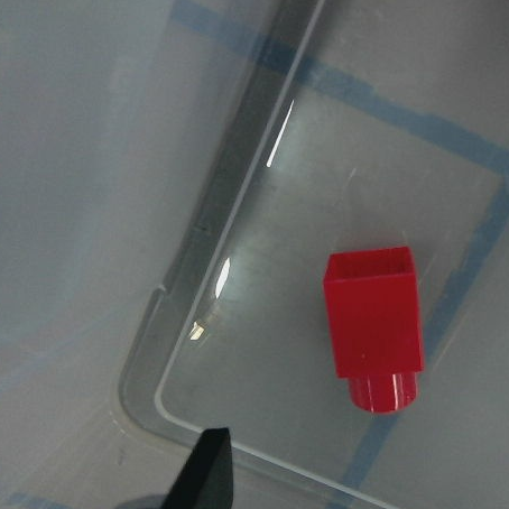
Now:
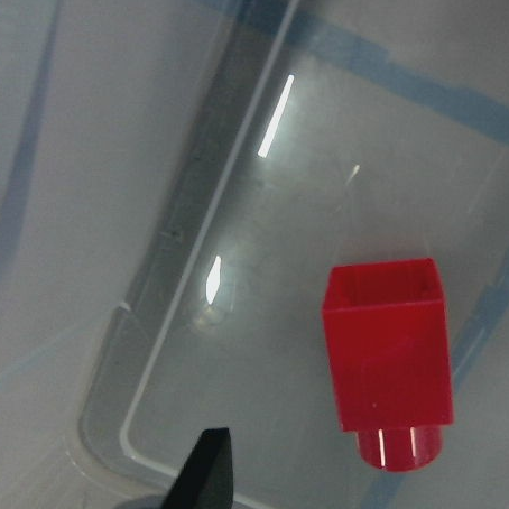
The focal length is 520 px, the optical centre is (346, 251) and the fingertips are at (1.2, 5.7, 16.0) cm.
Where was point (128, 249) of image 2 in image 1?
[168, 240]
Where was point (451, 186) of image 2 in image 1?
[422, 190]
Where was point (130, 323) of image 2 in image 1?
[166, 302]
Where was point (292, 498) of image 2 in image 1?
[297, 451]
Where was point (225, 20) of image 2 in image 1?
[248, 64]
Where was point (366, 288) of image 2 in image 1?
[356, 268]
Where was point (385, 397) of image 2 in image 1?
[372, 349]
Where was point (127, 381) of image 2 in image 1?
[162, 351]
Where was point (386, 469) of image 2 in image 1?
[373, 411]
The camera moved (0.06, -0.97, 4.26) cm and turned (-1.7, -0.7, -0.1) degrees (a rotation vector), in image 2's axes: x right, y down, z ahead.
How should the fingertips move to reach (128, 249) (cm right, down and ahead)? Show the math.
In image 1: (168, 240)
Lens distortion: small
With the camera's turn undone = (168, 240) rotated by (1.7, 0.7, 0.1) degrees = (175, 224)
Shift in x = 175 - 128 = 47 px
Pixels from centre = 175 - 346 = -171 px
Depth = (focal length * move right - pixels from centre * move ahead) / shift = (520 * 0.06 - (-171) * 4.26) / 47 = (31.2 - (-728.46)) / 47 = 759.66 / 47 = 16.2 cm
Right of the camera = (x - centre x) * depth / focal length = (128 - 346) * 16.2 / 520 = -6.8 cm
Down from the camera = (y - centre y) * depth / focal length = (249 - 251) * 16.2 / 520 = -0.1 cm
From the fingertips = (right, down, depth) - fingertips = (-6.8, -0.1, 16.2) - (1.2, 5.7, 16.0) = (-8.0, -5.8, 0.2) cm
Would the fingertips close on that exact spot? no
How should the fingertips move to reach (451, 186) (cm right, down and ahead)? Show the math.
In image 1: (422, 190)
Lens distortion: small
With the camera's turn undone = (422, 190) rotated by (1.7, 0.7, 0.1) degrees = (429, 174)
Shift in x = 429 - 451 = -22 px
Pixels from centre = 429 - 346 = 83 px
Depth = (focal length * move right - pixels from centre * move ahead) / shift = (520 * 0.06 - 83 * 4.26) / (-22) = (31.2 - 353.58) / (-22) = -322.38 / (-22) = 14.7 cm
Right of the camera = (x - centre x) * depth / focal length = (451 - 346) * 14.7 / 520 = 3.0 cm
Down from the camera = (y - centre y) * depth / focal length = (186 - 251) * 14.7 / 520 = -1.8 cm
From the fingertips = (right, down, depth) - fingertips = (3.0, -1.8, 14.7) - (1.2, 5.7, 16.0) = (1.8, -7.5, -1.3) cm
Would the fingertips close on that exact spot? no
